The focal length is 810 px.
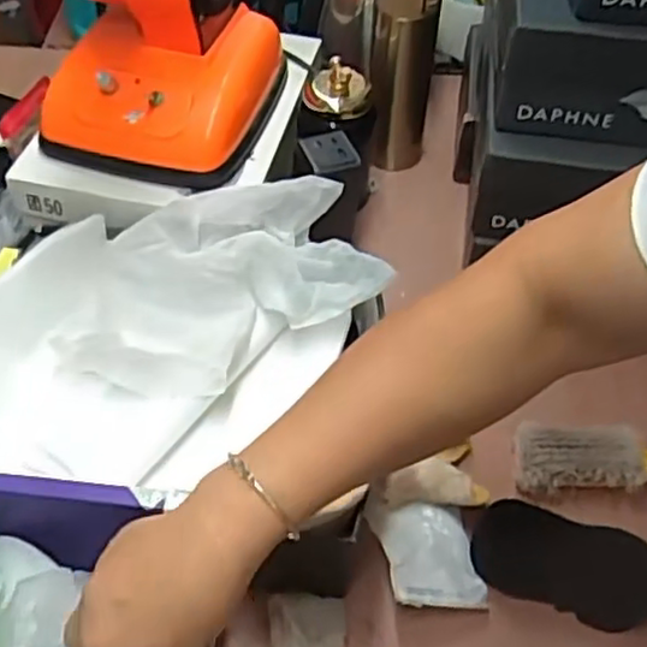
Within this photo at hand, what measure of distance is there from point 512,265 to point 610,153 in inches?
10.81

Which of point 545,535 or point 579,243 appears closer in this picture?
point 579,243

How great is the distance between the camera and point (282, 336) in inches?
26.15

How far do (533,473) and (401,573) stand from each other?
0.142 meters

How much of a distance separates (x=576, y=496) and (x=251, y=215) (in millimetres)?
338

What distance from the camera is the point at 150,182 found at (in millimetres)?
693

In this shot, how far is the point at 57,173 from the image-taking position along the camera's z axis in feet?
2.290

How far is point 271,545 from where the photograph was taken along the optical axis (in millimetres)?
409

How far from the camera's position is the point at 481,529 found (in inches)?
24.42

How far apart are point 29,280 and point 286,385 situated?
0.220 metres

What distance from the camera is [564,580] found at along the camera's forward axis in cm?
60.4

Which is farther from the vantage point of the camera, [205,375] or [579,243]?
[205,375]

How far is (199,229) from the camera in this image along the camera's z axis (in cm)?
64.4

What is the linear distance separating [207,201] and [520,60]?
0.878 ft

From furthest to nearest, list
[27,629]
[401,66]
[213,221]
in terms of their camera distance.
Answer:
[401,66], [213,221], [27,629]

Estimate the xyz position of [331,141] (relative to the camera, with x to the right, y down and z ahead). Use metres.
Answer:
(0.007, -0.165, 0.719)

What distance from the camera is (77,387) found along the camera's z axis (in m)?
0.622

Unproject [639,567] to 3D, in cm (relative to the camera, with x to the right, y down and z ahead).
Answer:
(22.3, 17.1, 59.2)

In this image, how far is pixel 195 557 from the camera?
40.2cm

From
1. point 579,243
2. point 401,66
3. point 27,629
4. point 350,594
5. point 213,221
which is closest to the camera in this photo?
point 579,243

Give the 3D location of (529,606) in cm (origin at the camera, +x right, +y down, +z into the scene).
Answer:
(14.8, 20.3, 60.3)

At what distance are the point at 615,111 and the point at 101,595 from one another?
0.491 m

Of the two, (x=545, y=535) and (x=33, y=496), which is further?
(x=545, y=535)
